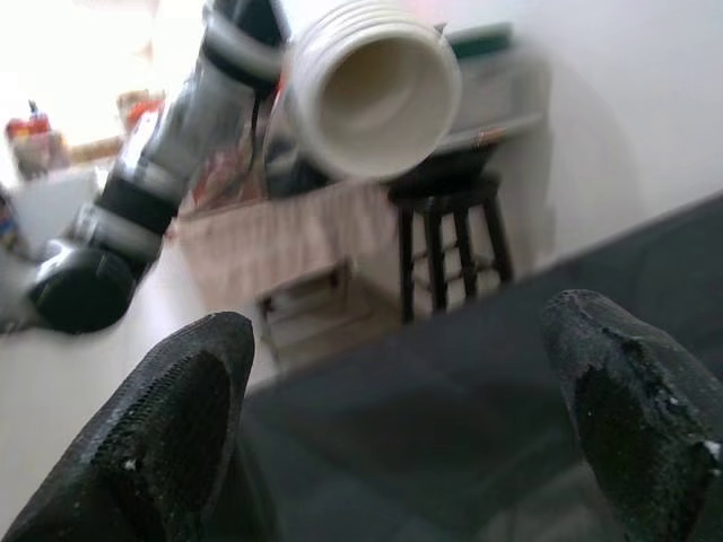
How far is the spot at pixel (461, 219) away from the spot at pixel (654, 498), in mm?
Around 1012 mm, point to point.

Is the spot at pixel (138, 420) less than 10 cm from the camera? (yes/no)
yes

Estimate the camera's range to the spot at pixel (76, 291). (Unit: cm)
Somewhere near 32.6 cm.

